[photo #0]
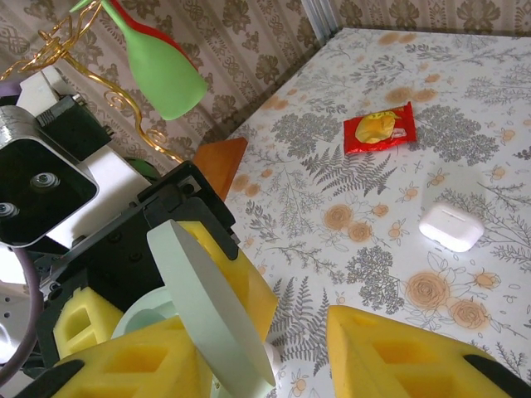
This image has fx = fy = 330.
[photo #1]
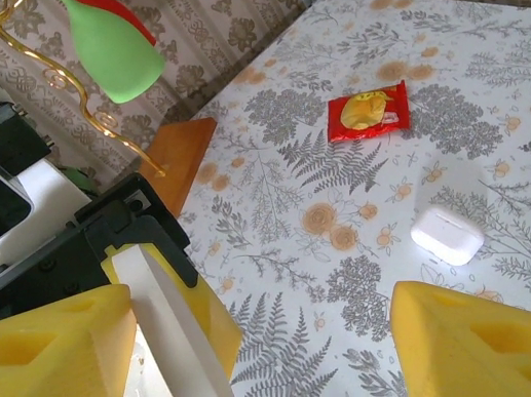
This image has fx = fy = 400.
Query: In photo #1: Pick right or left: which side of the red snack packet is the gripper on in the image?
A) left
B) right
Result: A)
